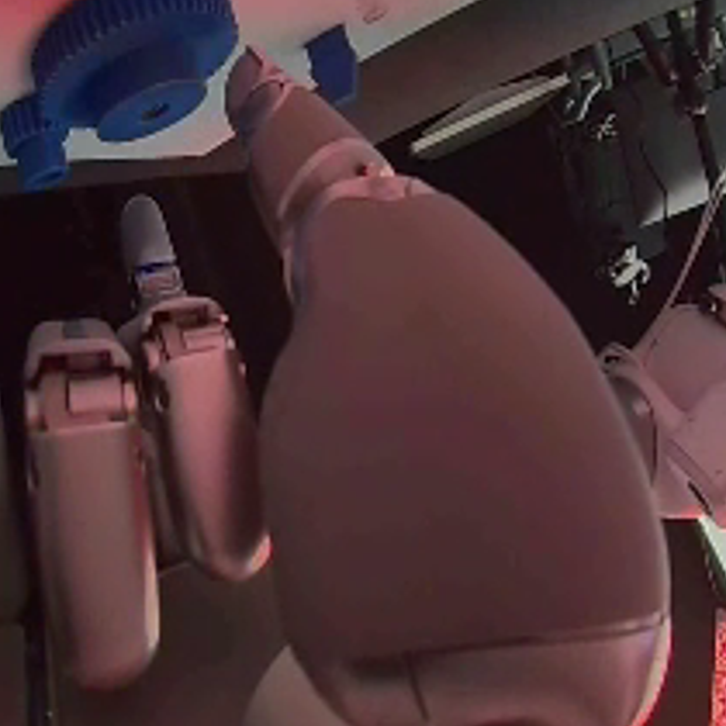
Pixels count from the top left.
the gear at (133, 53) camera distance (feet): 0.3
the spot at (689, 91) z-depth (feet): 2.0
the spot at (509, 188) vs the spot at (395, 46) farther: spot at (509, 188)
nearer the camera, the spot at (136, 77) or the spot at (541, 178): spot at (136, 77)
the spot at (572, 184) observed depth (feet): 7.1
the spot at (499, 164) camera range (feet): 7.7
